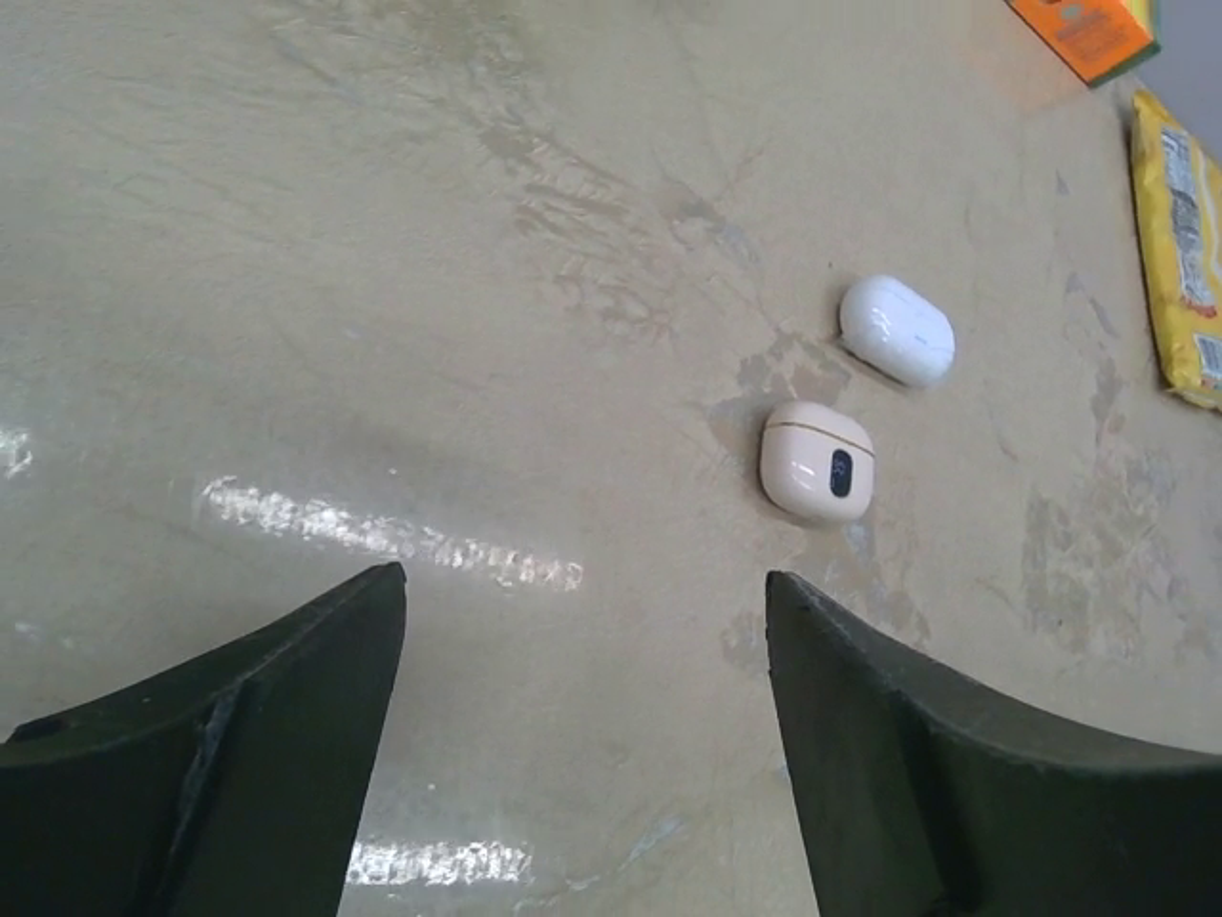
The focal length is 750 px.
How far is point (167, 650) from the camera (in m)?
0.176
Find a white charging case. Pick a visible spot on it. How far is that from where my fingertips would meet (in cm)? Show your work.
Where the fingertips would meet: at (581, 587), depth: about 14.8 cm
White charging case: at (816, 453), depth: about 28.4 cm
Forward = object depth - fingertip depth = 28.4 - 14.8 = 13.6 cm
Right of the fingertips: about 8.2 cm
Down from the fingertips: about -2.9 cm
Straight-line distance = sqrt(forward^2 + right^2 + down^2) = sqrt(13.6^2 + 8.2^2 + (-2.9)^2) = 16.1 cm
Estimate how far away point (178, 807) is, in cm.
7.0
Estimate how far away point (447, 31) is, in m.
0.246
